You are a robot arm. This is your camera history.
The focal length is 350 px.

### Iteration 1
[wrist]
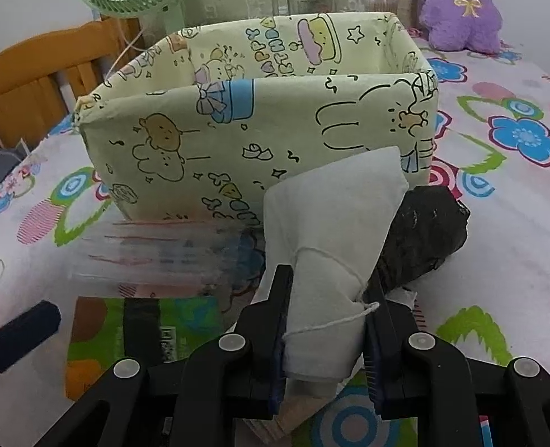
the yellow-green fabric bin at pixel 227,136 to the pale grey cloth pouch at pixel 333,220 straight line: 8.5 cm
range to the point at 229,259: 17.5 cm
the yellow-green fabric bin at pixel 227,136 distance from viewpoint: 16.2 cm

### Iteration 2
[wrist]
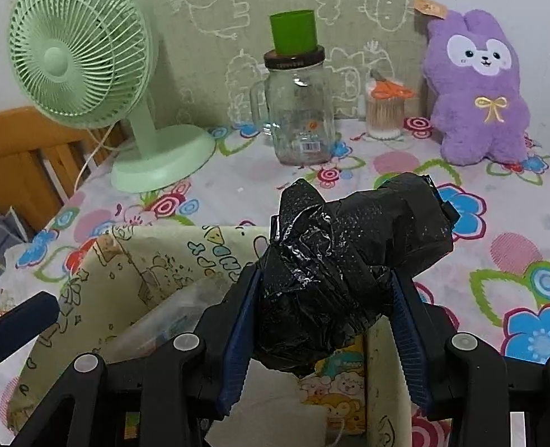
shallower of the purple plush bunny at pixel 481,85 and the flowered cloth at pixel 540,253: the flowered cloth
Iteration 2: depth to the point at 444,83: 35.8 cm
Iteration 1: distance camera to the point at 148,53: 23.0 cm

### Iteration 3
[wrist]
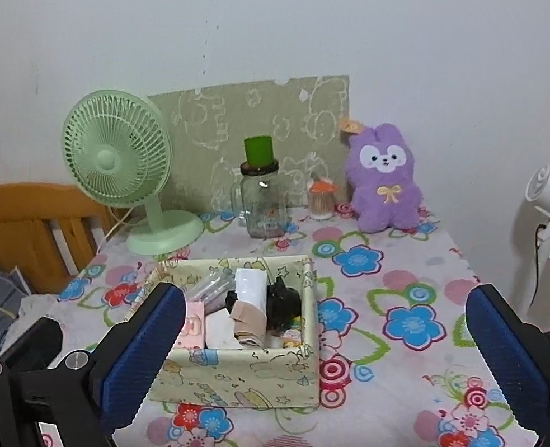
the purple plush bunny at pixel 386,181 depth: 60.7 cm
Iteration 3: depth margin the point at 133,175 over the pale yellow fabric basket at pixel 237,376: 24.7 cm
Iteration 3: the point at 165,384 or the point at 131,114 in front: the point at 165,384
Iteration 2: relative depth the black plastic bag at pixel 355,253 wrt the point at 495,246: -16.6 cm
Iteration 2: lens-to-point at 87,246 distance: 37.8 cm
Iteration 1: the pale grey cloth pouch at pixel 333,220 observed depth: 10.0 cm
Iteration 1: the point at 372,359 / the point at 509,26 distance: 70.7 cm
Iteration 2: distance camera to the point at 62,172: 68.2 cm
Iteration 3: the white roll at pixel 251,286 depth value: 33.9 cm
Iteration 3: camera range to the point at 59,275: 92.3 cm
